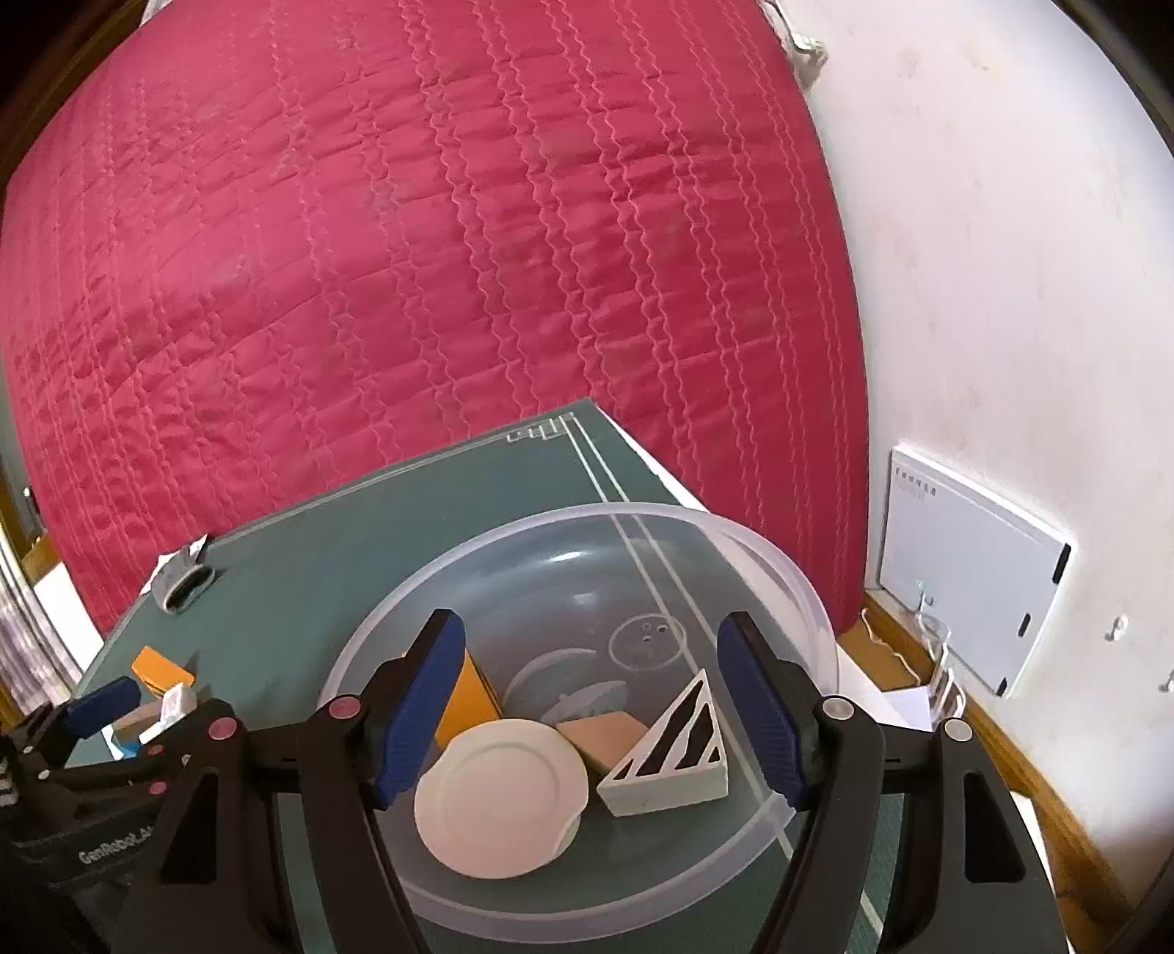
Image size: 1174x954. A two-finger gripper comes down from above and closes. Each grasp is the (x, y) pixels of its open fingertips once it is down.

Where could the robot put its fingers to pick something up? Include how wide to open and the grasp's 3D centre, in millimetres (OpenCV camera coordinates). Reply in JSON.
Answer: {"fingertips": [[677, 674], [695, 846]], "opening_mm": 78, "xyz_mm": [36, 93, 145]}

